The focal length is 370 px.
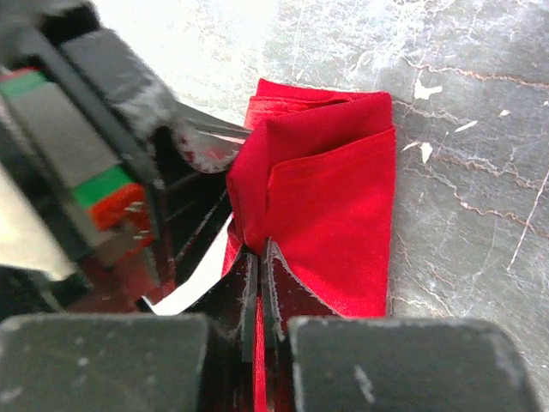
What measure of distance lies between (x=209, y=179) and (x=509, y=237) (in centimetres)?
11.3

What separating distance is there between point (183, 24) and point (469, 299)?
228mm

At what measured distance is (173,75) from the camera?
24.8 centimetres

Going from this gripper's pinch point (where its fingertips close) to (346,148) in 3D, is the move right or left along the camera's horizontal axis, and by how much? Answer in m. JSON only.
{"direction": "right", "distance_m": 0.034}

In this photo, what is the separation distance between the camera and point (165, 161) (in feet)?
0.28

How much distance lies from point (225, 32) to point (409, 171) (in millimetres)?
138

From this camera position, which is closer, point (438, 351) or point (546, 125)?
point (438, 351)

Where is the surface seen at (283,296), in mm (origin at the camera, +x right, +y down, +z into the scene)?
(2, 22, 90)

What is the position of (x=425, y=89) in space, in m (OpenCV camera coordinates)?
(0.063, -0.048, 0.155)

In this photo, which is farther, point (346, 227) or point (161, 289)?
point (346, 227)

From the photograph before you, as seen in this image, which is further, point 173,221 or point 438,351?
point 173,221

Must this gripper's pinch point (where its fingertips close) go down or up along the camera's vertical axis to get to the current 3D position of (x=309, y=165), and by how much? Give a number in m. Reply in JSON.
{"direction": "up", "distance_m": 0.033}

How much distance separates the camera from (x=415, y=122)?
15.8cm

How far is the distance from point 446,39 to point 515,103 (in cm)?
3.7

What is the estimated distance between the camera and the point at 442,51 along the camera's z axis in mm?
151

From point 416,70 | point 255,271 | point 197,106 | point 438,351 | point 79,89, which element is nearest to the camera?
point 438,351

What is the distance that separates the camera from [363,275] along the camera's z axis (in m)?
0.16

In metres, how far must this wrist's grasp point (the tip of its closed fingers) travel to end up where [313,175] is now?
0.04

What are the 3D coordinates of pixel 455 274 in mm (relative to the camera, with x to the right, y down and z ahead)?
(73, 28, 151)

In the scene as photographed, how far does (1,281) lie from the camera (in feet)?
0.23

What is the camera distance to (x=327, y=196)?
0.15 meters

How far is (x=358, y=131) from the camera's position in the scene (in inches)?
5.91

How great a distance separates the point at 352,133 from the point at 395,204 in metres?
0.04

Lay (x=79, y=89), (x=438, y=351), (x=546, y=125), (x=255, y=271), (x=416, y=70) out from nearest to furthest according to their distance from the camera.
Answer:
1. (x=438, y=351)
2. (x=79, y=89)
3. (x=255, y=271)
4. (x=546, y=125)
5. (x=416, y=70)

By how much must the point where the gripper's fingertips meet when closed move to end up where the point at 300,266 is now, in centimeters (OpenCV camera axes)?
(1.6, 0.8, 0.8)

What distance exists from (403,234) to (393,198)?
0.02m

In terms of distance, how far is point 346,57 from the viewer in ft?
0.57
